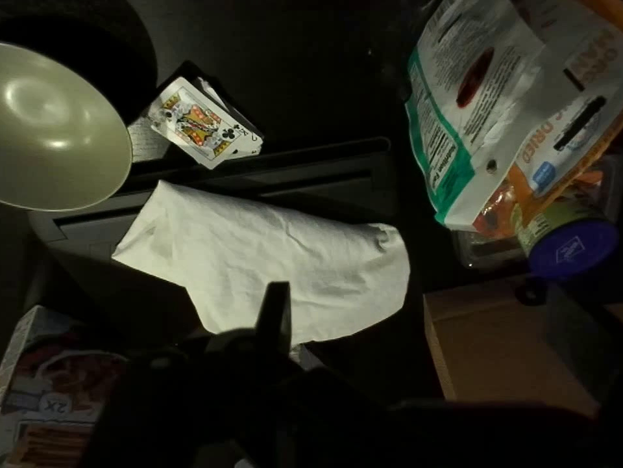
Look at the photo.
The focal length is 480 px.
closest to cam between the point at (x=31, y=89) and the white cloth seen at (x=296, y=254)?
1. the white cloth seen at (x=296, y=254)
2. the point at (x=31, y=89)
2. the point at (x=31, y=89)
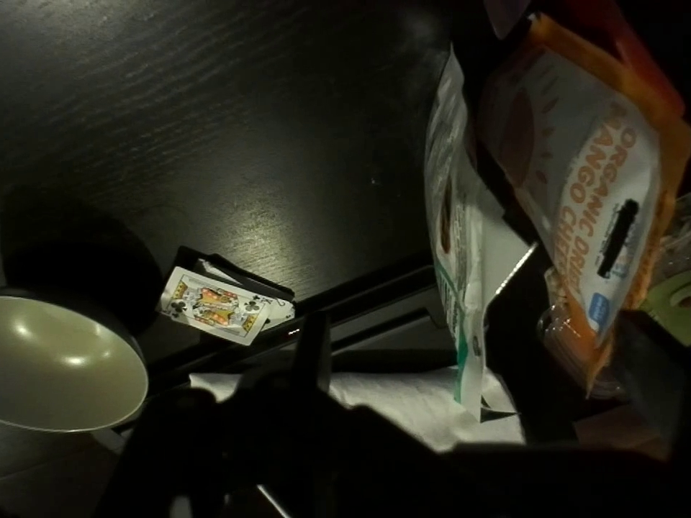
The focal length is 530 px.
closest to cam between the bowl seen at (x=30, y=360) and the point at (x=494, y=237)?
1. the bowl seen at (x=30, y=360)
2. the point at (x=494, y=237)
2. the point at (x=494, y=237)
